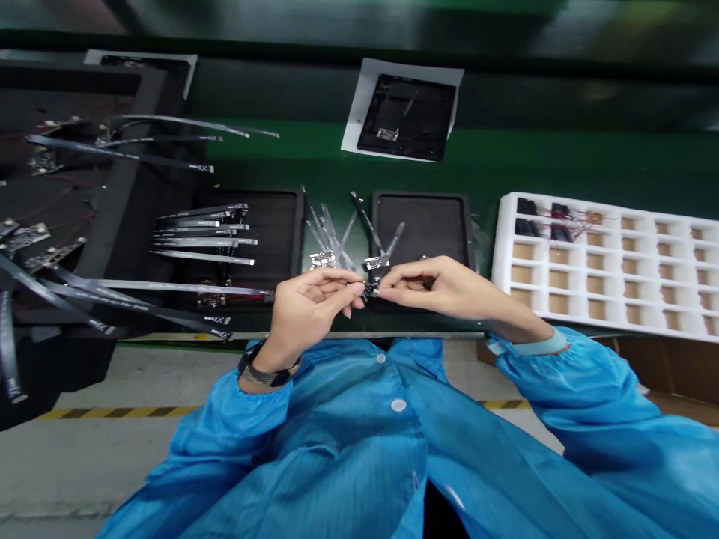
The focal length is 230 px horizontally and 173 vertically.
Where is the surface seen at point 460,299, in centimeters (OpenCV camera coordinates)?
(9.3, 3.7, 22.2)

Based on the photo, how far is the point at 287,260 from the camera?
0.351m

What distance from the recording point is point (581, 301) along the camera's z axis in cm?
36.4

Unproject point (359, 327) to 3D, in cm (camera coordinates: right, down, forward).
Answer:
(0.0, 11.3, 34.8)

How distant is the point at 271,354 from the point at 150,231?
0.619 ft

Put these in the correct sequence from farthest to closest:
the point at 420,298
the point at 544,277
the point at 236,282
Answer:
the point at 544,277 > the point at 236,282 > the point at 420,298

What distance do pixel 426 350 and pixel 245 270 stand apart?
1.406ft

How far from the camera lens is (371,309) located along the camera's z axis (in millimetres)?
347

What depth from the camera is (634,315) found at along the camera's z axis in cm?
39.4

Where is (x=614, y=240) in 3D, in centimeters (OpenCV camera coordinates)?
(40.3, -6.1, 38.7)

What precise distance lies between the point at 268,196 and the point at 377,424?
1.451 ft

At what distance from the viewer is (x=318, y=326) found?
8.96 inches

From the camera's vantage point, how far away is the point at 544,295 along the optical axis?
35.7 centimetres

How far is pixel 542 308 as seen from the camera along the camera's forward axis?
35.1 cm

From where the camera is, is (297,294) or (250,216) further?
(250,216)

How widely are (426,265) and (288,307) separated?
0.483 ft

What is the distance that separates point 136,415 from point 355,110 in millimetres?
1705

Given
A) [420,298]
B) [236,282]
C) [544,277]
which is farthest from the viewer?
[544,277]

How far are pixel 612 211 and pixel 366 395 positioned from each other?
0.543 m

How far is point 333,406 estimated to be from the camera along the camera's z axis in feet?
1.066

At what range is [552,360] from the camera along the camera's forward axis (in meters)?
0.245

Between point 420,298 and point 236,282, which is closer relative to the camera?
point 420,298

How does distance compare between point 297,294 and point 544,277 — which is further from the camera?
point 544,277
